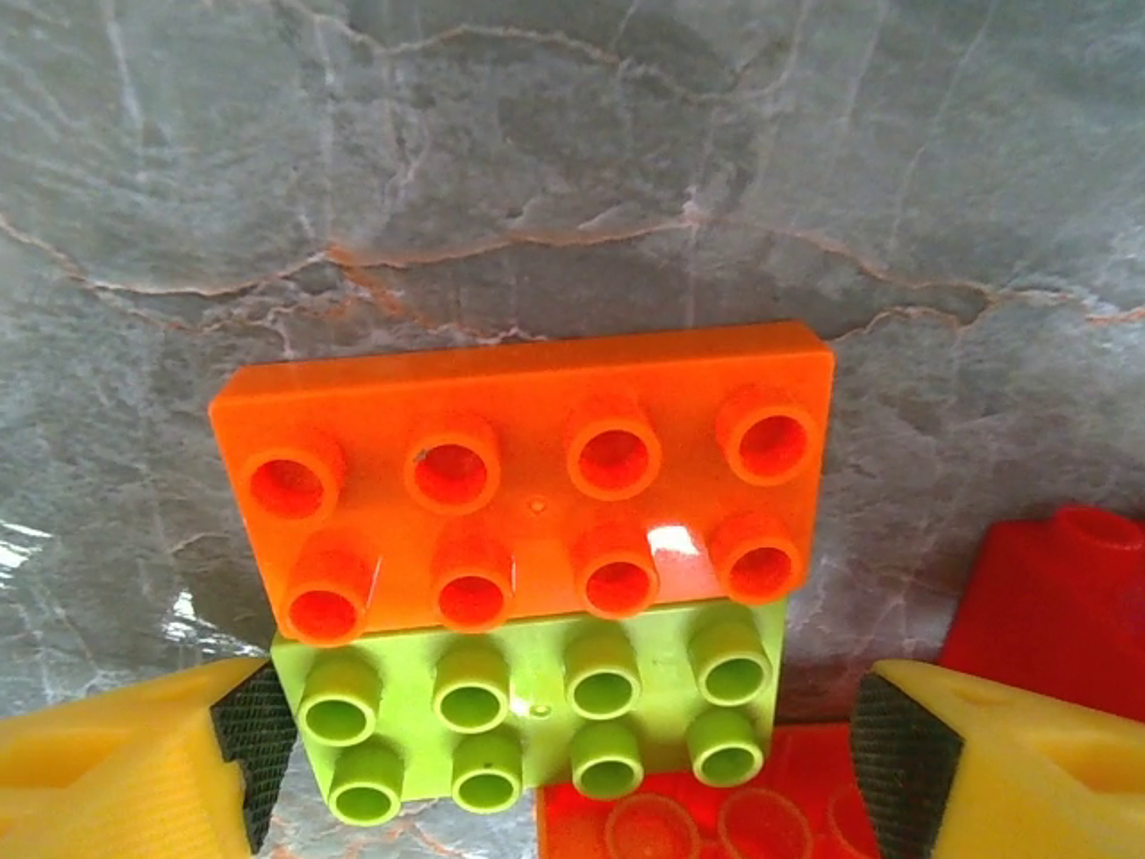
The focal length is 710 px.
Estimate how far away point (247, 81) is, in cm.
6.4
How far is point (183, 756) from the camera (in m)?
0.07
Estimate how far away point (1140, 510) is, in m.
0.10
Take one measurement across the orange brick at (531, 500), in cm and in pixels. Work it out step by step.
Real size ≈ 3.2 cm
Opposite edges: (518, 346), (541, 615)
Apparent size = sqrt((541 - 518)^2 + (615 - 346)^2) = 270 px
